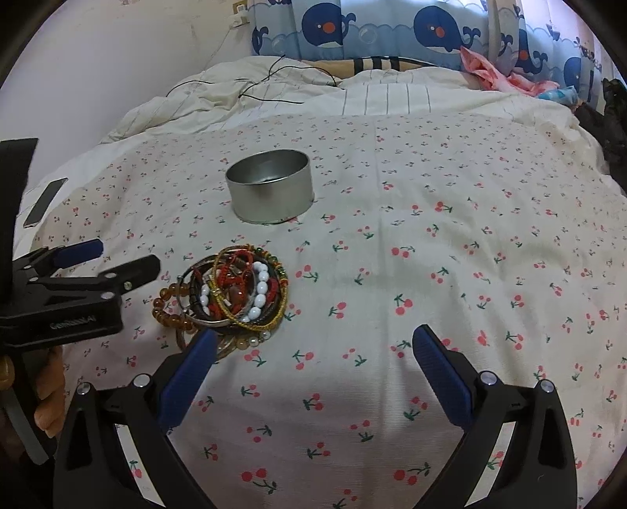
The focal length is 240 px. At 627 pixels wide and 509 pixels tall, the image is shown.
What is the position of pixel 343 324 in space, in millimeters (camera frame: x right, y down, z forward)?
(19, 42, 158)

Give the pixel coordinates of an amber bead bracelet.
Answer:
(173, 309)

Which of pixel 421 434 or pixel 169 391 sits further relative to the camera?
pixel 421 434

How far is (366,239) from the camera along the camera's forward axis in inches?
7.73

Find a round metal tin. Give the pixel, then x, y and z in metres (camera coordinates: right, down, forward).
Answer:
(270,188), at (-0.043, -0.072, 0.225)

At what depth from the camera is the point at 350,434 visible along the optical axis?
0.102m

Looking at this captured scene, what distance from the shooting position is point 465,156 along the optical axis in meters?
0.282

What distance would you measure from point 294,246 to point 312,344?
0.303 feet

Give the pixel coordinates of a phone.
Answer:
(45, 202)

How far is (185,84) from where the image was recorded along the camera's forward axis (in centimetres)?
62.2

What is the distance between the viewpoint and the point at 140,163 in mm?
420

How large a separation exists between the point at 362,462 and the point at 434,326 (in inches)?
3.71

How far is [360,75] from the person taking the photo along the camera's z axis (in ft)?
2.230

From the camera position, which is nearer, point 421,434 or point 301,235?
point 421,434

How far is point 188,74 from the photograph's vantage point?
0.683 metres

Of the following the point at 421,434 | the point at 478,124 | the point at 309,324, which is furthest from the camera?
the point at 478,124

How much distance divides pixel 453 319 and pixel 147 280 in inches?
7.99

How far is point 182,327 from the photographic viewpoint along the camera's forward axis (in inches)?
6.70

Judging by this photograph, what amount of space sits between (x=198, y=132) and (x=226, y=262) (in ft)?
2.208

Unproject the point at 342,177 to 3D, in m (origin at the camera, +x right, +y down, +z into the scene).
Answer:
(0.035, -0.107, 0.286)
